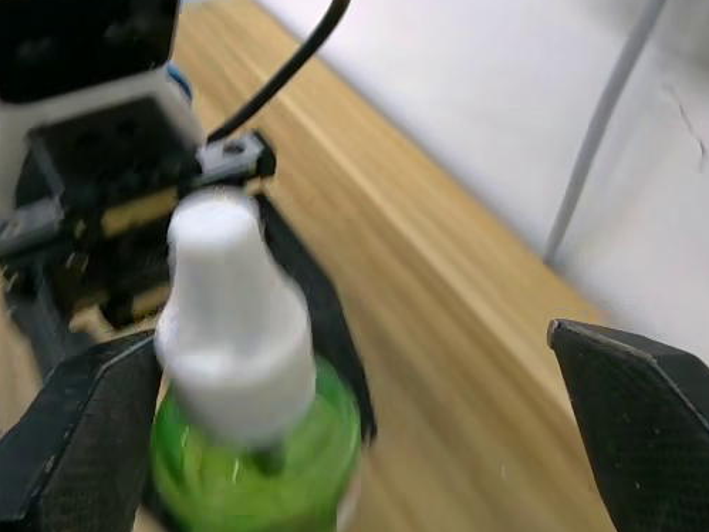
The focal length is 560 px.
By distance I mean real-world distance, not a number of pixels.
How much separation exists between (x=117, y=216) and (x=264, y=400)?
6.8cm

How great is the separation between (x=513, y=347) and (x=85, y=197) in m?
0.218

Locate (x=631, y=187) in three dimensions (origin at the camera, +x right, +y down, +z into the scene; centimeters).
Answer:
(12.7, -3.6, 26.4)

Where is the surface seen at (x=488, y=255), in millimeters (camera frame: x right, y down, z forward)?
(75, -5, 319)

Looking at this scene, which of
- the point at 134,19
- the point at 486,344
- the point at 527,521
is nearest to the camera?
the point at 134,19

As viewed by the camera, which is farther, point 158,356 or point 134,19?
point 134,19

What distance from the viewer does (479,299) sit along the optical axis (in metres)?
0.298

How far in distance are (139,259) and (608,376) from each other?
0.112m

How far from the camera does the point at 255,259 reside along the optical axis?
0.077 m

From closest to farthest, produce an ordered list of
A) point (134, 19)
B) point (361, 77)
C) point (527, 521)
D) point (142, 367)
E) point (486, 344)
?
1. point (142, 367)
2. point (134, 19)
3. point (527, 521)
4. point (486, 344)
5. point (361, 77)

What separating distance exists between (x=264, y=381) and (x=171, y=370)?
0.049 feet

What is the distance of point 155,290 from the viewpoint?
0.490 feet

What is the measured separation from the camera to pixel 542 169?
311mm

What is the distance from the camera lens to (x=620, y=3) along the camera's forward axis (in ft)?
0.769

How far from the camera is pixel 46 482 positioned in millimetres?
56

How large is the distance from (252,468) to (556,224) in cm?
26.1

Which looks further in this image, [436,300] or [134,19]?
[436,300]

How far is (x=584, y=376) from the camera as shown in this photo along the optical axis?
0.094 metres

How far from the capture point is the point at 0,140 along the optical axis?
0.131 m

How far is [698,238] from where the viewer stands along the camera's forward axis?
0.803ft

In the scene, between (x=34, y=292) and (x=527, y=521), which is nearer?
(x=34, y=292)

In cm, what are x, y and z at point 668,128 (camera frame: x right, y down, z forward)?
(12.9, -5.6, 23.8)
